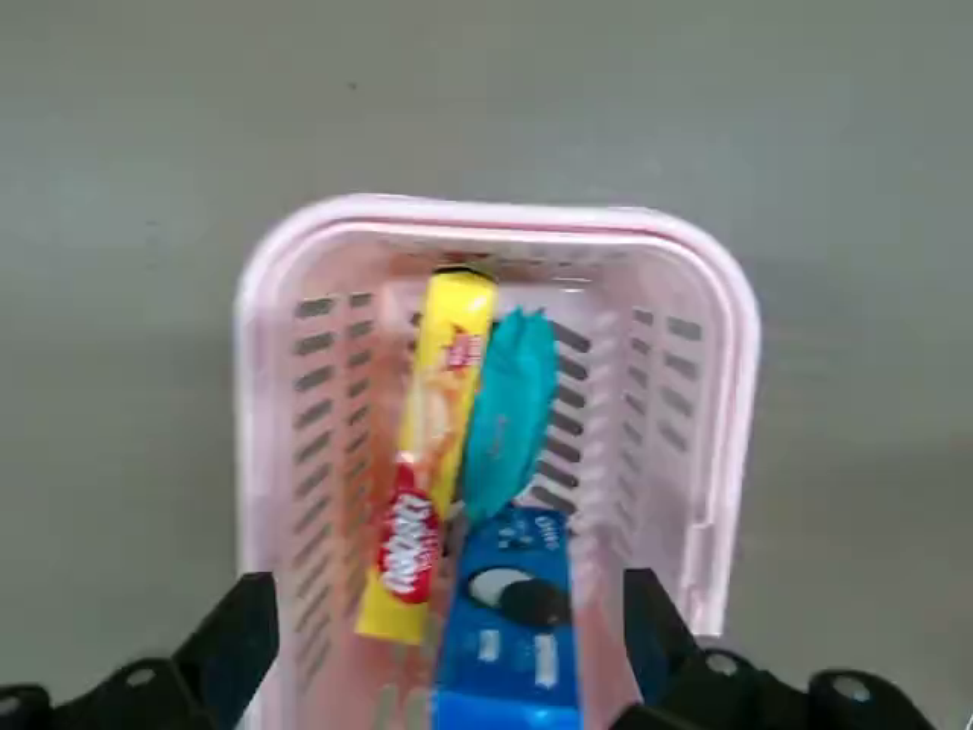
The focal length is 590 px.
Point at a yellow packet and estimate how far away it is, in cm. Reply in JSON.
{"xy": [461, 297], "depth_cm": 27.7}
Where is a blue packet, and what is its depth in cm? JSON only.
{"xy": [505, 672], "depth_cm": 23.7}
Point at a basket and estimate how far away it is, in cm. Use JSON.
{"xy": [649, 307], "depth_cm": 31.0}
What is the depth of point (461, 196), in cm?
36.2
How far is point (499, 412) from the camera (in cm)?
33.4
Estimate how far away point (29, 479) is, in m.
0.404
